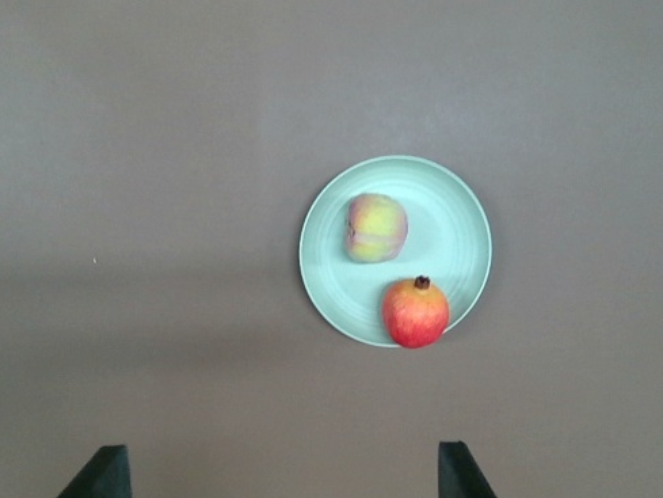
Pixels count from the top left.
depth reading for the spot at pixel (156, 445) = 67 cm
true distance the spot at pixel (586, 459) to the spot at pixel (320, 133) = 54 cm
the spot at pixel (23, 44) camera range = 61 cm
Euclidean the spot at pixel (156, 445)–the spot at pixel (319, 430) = 21 cm
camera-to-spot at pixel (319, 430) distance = 67 cm
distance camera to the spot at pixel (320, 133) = 62 cm
